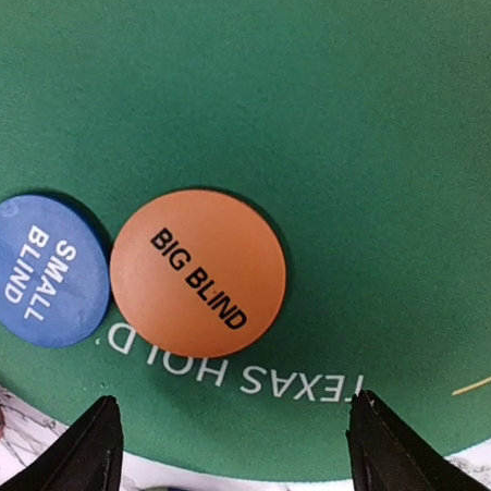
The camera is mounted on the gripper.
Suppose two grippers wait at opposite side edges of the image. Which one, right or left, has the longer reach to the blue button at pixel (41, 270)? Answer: right
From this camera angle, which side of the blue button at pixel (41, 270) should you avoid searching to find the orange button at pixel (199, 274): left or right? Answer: left
